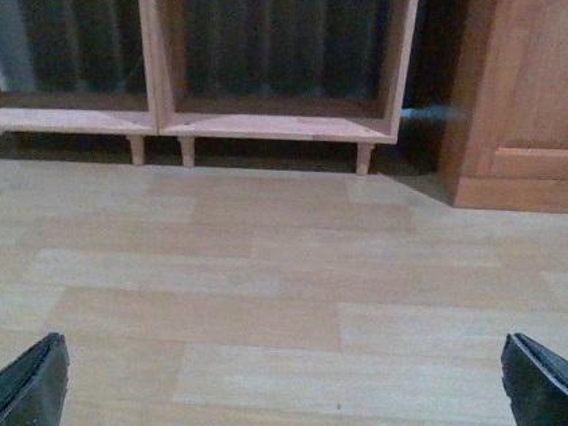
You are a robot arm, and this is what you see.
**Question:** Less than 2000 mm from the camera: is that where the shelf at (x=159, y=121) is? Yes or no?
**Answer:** Yes

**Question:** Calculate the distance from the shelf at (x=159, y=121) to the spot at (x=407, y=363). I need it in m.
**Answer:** My estimate is 0.863 m.

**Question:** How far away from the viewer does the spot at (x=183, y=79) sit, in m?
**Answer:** 1.478 m.

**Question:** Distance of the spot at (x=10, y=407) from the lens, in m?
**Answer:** Its depth is about 0.075 m.

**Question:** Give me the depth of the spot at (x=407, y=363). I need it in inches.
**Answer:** That's 32.0 in.

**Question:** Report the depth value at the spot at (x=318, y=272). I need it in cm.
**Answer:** Close to 100.7 cm.

